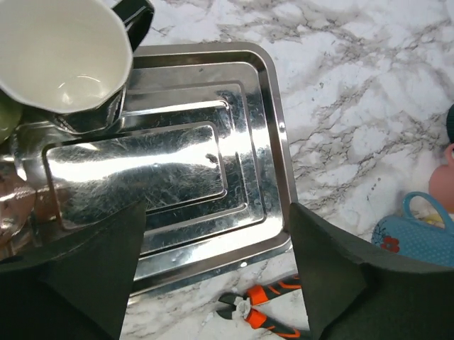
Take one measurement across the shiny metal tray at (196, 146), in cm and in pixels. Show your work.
Actual size ≈ 27.8 cm
Opposite edges: (37, 206), (284, 127)
Size in the image = √((284 − 37)² + (206 − 127)²) = 259 px
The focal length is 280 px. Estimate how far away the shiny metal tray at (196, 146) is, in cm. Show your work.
Distance from the camera = focal length × actual size / size in the image = 280 × 27.8 / 259 = 30.1 cm
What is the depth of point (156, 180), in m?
0.301
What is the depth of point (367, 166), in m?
0.405
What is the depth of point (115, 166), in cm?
28.7
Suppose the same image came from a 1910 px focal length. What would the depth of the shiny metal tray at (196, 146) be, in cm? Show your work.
Distance from the camera = focal length × actual size / size in the image = 1910 × 27.8 / 259 = 205.0 cm
